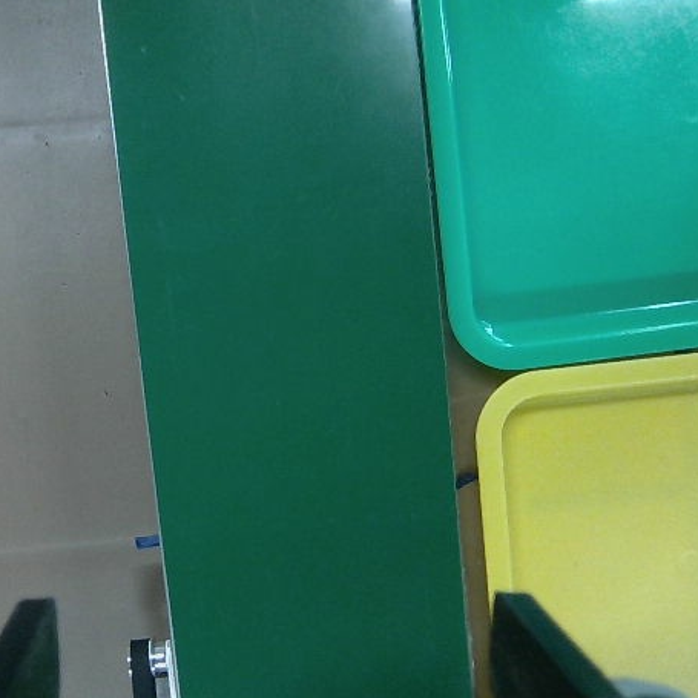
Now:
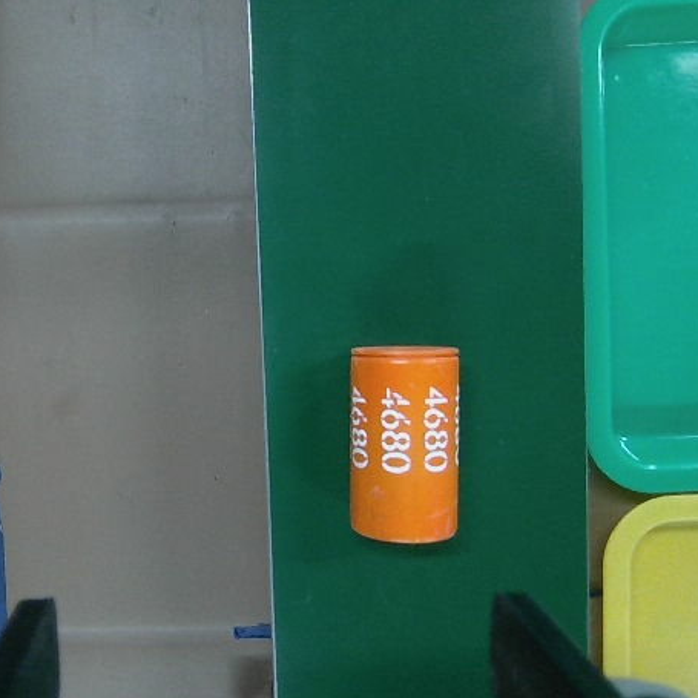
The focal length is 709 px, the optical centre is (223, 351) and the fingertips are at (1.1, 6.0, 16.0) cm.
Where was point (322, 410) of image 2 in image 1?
[191, 323]
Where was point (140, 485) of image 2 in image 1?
[32, 405]
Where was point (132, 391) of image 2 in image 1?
[17, 313]
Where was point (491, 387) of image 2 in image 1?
[346, 291]
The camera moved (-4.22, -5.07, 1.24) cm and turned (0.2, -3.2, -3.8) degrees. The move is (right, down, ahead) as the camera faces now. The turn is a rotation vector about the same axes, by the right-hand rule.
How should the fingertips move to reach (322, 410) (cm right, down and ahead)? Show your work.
In image 1: (191, 323)
Lens distortion: small
Corrected for the turn = (191, 323) rotated by (-0.2, 3.2, 3.8) degrees = (232, 325)
Shift in x = 232 − 322 = -90 px
Pixels from centre = 232 − 223 = 9 px
Depth = (focal length × move right − pixels from centre × move ahead) ÷ shift = (709 × (-4.22) − 9 × 1.24) ÷ (-90) = (-2991.98 − 11.16) ÷ (-90) = -3003.14 ÷ (-90) = 33.4 cm
Right of the camera = (x − centre x) × depth ÷ focal length = (322 − 223) × 33.4 ÷ 709 = 4.7 cm
Down from the camera = (y − centre y) × depth ÷ focal length = (410 − 351) × 33.4 ÷ 709 = 2.8 cm
From the fingertips = (right, down, depth) − fingertips = (4.7, 2.8, 33.4) − (1.1, 6.0, 16.0) = (3.6, -3.2, 17.4) cm
Would closing now pinch that exact spot? no
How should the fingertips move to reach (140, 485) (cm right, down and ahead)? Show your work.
In image 1: (32, 405)
Lens distortion: small
Corrected for the turn = (32, 405) rotated by (-0.2, 3.2, 3.8) degrees = (71, 395)
Shift in y = 395 − 485 = -90 px
Pixels from centre = 395 − 351 = 44 px
Depth = (focal length × move down − pixels from centre × move ahead) ÷ shift = (709 × (-5.07) − 44 × 1.24) ÷ (-90) = (-3594.63 − 54.56) ÷ (-90) = -3649.19 ÷ (-90) = 40.5 cm
Right of the camera = (x − centre x) × depth ÷ focal length = (140 − 223) × 40.5 ÷ 709 = -4.7 cm
Down from the camera = (y − centre y) × depth ÷ focal length = (485 − 351) × 40.5 ÷ 709 = 7.7 cm
From the fingertips = (right, down, depth) − fingertips = (-4.7, 7.7, 40.5) − (1.1, 6.0, 16.0) = (-5.8, 1.7, 24.5) cm
Would closing now pinch that exact spot? no
